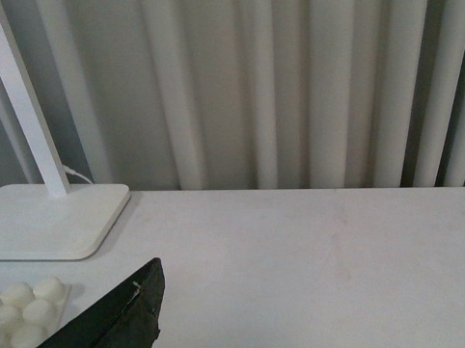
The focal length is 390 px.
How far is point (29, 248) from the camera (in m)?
0.462
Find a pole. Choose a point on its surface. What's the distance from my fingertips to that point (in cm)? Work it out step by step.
Where the fingertips would meet: at (312, 268), depth ≈ 10.0 cm
Pole: at (16, 91), depth ≈ 46.3 cm
Forward = object depth - fingertip depth = 46.3 - 10.0 = 36.3 cm
Right of the fingertips ≈ -33.1 cm
Down from the fingertips ≈ -13.3 cm
Distance = sqrt(forward^2 + right^2 + down^2) = sqrt(36.3^2 + (-33.1)^2 + (-13.3)^2) = 50.9 cm
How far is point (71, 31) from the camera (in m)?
0.522
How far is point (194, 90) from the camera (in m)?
0.579
